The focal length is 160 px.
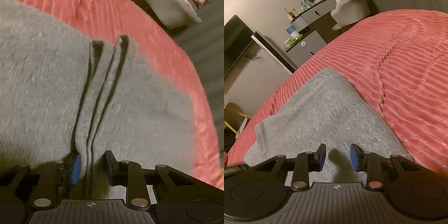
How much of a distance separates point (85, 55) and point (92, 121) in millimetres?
71

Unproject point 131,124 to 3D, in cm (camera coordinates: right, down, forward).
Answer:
(2.2, 1.3, 18.3)

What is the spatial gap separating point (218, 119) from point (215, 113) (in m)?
0.055

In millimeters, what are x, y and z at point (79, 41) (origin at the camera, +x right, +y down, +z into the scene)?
(-34, -76, 165)

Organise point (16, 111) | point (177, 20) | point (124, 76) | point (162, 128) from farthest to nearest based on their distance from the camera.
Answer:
point (177, 20) > point (162, 128) > point (124, 76) > point (16, 111)

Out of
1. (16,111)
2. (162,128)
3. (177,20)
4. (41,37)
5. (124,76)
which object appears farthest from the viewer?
(177,20)

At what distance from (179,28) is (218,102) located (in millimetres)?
880

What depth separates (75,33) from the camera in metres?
0.166

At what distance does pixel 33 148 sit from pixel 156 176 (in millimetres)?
93

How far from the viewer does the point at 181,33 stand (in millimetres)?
1475

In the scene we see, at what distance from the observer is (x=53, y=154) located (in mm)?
126

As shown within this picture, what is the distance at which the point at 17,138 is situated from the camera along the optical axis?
0.112m

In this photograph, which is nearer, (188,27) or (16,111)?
(16,111)

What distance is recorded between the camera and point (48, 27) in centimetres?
14.7

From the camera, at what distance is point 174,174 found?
0.287 ft

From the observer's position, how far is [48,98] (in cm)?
13.5

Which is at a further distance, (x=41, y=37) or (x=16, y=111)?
(x=41, y=37)

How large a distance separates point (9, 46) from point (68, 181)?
12.0 centimetres

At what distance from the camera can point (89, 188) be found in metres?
0.130

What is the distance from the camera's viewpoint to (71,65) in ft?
0.507

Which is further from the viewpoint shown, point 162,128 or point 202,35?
point 202,35

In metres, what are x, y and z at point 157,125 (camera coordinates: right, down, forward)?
(0.062, 0.018, 0.217)

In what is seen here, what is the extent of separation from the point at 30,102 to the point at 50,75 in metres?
0.032
